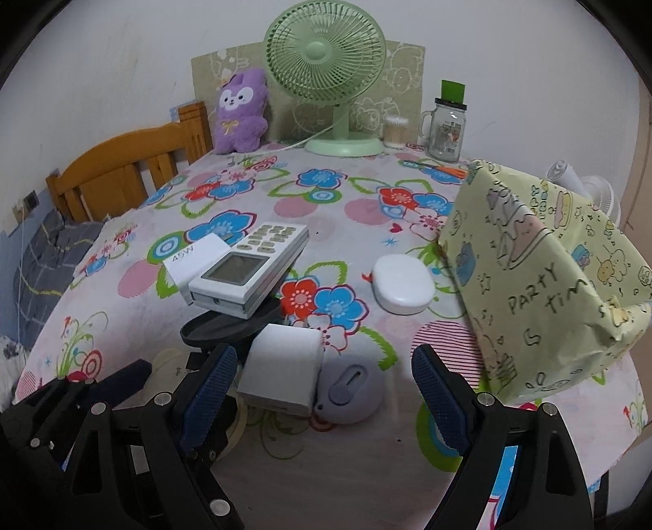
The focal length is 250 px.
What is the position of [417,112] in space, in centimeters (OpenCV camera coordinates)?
(23.5, -42.1, 50.1)

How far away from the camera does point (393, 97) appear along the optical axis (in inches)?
18.99

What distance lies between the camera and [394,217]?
0.275 metres

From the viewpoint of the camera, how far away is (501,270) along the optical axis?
122mm

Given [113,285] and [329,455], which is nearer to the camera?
[329,455]

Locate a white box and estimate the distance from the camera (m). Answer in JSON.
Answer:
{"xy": [281, 375], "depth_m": 0.121}

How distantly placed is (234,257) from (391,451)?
164 mm

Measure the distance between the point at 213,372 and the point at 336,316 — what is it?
0.345 feet

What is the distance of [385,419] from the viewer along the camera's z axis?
12.2 centimetres

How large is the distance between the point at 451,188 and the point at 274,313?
1.144ft

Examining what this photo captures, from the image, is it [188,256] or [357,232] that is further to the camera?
[357,232]

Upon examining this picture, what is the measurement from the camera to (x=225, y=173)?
15.84 inches

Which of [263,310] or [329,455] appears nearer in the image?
[329,455]

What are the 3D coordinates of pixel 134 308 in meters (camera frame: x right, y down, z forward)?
(-0.174, 0.026, 0.182)

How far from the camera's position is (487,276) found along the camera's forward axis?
13.8 centimetres

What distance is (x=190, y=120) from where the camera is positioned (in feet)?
1.607

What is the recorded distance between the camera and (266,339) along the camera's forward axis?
0.445 ft

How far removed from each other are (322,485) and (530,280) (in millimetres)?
148
